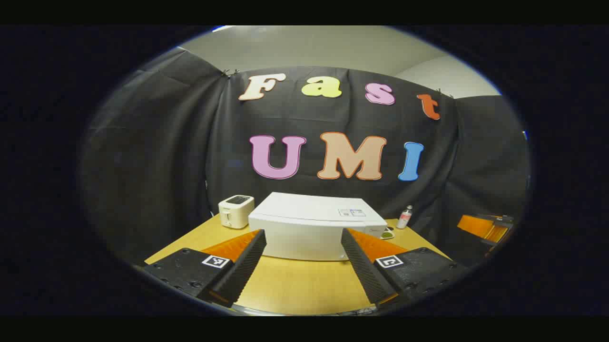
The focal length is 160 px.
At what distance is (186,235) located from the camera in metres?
0.464

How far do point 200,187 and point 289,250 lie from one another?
2.325 ft

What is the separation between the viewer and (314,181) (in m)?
0.763

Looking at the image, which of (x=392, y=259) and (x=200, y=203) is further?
(x=200, y=203)

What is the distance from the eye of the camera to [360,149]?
0.744 metres

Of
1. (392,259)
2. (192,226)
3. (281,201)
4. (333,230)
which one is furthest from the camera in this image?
(192,226)

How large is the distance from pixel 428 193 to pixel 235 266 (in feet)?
3.405

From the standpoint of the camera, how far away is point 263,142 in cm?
77.3

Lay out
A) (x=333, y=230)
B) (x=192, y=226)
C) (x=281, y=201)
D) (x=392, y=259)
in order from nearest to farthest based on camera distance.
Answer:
1. (x=392, y=259)
2. (x=333, y=230)
3. (x=281, y=201)
4. (x=192, y=226)

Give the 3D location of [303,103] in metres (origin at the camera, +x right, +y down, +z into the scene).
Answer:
(-0.006, -0.441, 0.769)

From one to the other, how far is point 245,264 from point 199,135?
0.906 metres

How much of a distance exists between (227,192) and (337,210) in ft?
2.081

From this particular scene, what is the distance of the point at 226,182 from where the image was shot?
0.793 meters

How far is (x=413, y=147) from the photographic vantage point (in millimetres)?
695

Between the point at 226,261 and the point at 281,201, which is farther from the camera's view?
the point at 281,201

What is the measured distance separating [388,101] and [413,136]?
11.06 inches

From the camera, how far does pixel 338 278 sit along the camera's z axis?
0.368 metres

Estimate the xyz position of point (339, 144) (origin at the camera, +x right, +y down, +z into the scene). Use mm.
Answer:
(181, -167, 746)

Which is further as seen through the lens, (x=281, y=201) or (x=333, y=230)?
(x=281, y=201)

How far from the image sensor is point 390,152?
0.734 m

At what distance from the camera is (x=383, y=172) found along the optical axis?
74.2cm

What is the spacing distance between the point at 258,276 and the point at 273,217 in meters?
0.233

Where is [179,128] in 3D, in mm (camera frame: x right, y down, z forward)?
(-649, -266, 556)
